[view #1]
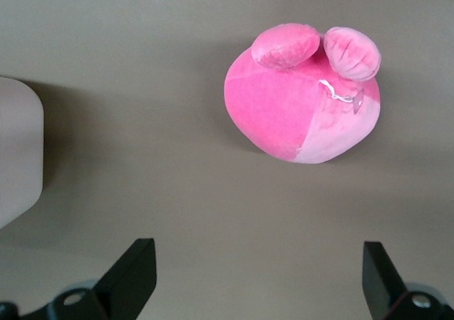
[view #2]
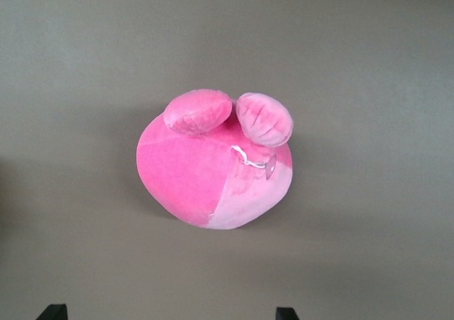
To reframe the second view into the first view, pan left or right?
Left
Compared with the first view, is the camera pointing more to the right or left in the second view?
Right
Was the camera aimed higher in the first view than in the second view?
No
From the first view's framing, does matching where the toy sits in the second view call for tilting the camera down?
No
